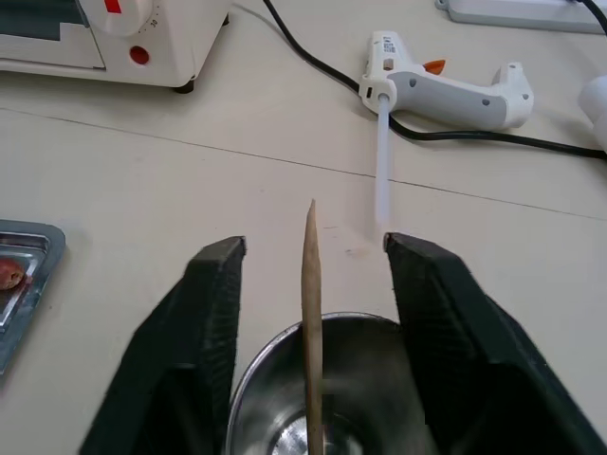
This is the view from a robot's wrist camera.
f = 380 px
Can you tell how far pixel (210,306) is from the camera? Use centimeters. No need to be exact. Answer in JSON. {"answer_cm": 7}
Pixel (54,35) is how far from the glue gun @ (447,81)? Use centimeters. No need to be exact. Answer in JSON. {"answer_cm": 27}
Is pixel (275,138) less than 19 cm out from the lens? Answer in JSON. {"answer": false}
